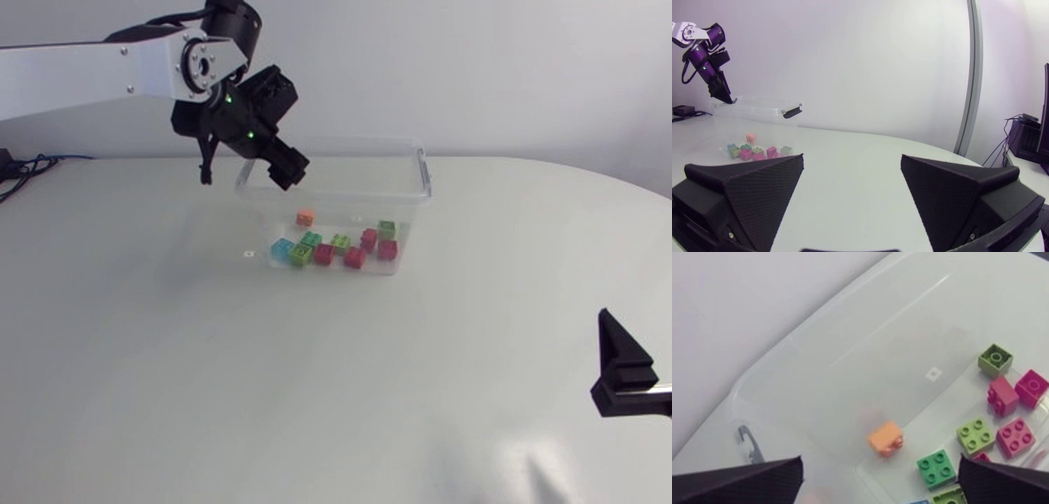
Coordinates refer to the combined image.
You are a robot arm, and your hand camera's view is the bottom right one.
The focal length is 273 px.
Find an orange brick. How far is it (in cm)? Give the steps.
Location: (885, 438)
Opposite edges: (873, 450), (898, 428)
Span in pixels = sqrt((898 - 873)^2 + (450 - 428)^2) = 33 px
Real span: about 3.5 cm
Depth = focal length * real span / span in pixels = 273 * 3.5 / 33 = 29.0 cm
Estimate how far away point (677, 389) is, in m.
0.376
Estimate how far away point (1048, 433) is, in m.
0.260
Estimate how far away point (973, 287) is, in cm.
24.8
